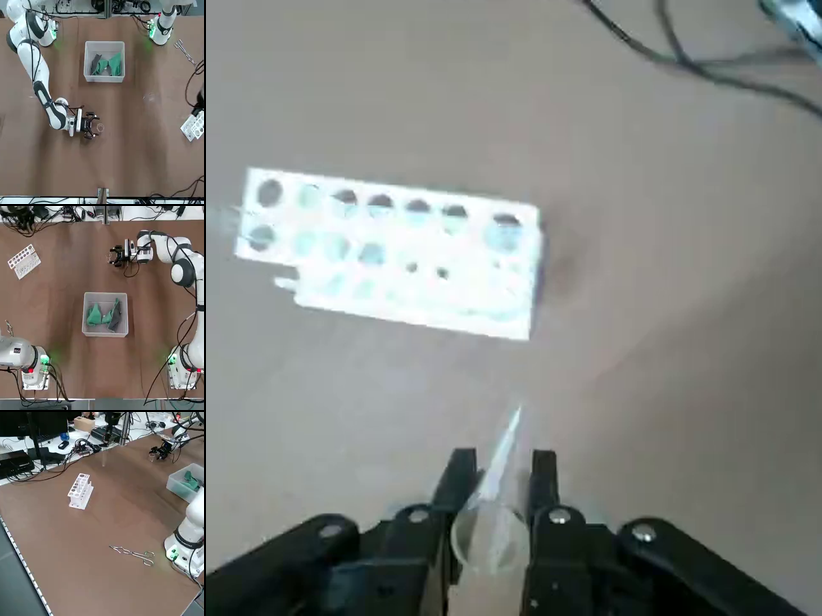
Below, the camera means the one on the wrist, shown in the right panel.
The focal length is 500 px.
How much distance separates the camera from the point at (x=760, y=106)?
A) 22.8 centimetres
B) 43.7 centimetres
B

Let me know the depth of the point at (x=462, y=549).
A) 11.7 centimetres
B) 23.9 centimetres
A

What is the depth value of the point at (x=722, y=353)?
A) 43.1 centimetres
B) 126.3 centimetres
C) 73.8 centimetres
A

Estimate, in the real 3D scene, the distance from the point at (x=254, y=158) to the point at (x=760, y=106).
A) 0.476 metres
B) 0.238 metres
A

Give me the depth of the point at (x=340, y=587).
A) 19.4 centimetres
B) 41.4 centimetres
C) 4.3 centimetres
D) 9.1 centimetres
D

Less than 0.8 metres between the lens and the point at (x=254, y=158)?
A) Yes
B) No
A

